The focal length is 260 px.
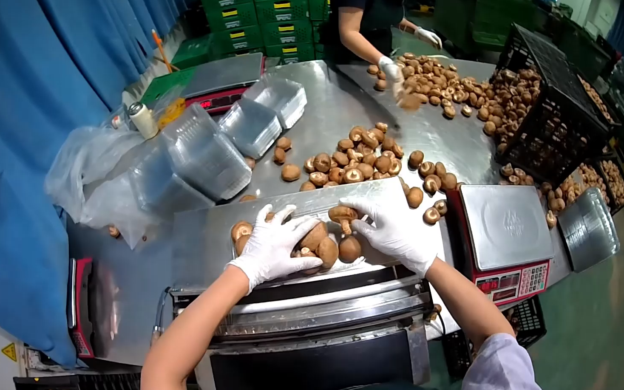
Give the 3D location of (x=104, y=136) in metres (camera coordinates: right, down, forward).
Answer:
(-0.816, -0.250, 0.779)

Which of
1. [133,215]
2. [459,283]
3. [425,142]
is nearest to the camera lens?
[459,283]

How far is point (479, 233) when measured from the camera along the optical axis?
1.692 ft

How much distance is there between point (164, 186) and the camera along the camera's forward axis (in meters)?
0.520

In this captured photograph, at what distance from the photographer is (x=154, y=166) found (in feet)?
1.811

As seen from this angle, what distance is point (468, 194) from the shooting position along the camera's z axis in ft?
1.838

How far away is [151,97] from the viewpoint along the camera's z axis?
1.353 meters

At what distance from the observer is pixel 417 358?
0.410 m

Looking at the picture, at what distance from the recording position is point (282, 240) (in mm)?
412

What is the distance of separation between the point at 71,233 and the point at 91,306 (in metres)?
0.344

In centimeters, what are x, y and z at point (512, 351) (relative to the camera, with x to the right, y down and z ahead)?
(27.1, 19.9, 22.1)

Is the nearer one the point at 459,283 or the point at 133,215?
the point at 459,283

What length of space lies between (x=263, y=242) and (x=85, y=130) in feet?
3.234

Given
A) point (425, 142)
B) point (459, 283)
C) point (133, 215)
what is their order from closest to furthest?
point (459, 283)
point (133, 215)
point (425, 142)

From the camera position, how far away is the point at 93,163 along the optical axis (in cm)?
78.5

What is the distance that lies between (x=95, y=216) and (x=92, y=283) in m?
0.224

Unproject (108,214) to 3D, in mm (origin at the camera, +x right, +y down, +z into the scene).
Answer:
(-633, 50, 631)

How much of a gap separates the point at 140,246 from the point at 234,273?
1.648ft

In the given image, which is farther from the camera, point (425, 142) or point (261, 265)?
point (425, 142)

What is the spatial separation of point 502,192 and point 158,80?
6.226 feet

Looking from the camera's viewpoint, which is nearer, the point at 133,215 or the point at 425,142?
the point at 133,215

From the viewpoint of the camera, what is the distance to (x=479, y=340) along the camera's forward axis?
1.020 feet

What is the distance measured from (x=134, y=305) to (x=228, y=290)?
46.9 centimetres
